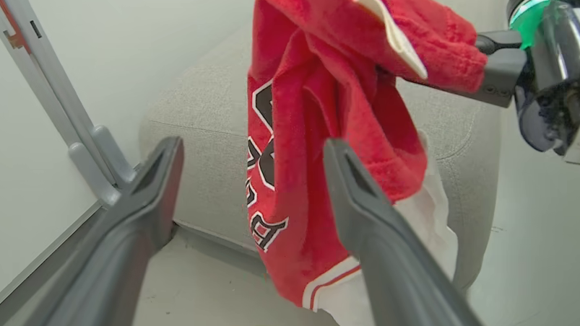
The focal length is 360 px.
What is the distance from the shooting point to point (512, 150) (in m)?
0.864

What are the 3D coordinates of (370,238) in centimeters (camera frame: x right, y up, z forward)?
(1.6, -1.5, 7.5)

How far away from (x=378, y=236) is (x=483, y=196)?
0.420m

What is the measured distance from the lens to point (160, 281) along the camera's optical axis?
28.18 inches

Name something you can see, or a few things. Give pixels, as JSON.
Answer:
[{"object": "black lettering", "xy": [263, 161]}]

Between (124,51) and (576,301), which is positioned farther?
(124,51)

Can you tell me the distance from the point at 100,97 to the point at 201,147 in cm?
40.7

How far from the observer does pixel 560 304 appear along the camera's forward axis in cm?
61.1

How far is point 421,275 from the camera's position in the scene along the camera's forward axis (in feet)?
0.218

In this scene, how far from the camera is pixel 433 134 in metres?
0.433

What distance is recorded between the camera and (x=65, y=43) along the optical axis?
2.197 ft

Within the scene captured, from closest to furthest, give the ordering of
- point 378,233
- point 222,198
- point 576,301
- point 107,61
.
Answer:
point 378,233 < point 222,198 < point 576,301 < point 107,61

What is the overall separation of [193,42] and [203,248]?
0.613m

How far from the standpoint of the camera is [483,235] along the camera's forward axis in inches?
18.24

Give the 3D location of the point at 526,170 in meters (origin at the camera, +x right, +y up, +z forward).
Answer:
(0.499, -0.014, 0.817)

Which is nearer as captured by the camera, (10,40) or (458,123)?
(458,123)

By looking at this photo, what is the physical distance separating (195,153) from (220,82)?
133 mm

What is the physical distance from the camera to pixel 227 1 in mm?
1130
